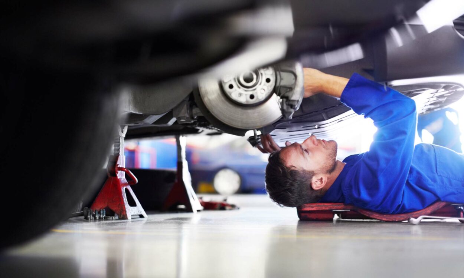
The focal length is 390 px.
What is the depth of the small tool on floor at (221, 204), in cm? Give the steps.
Endpoints: (200, 204), (238, 206)
Physical size ≈ 25.4 cm
Size in the image = √((238 - 200)² + (206 - 204)²) = 38 px
Depth = focal length × physical size / size in the image = 390 × 25.4 / 38 = 260.7 cm
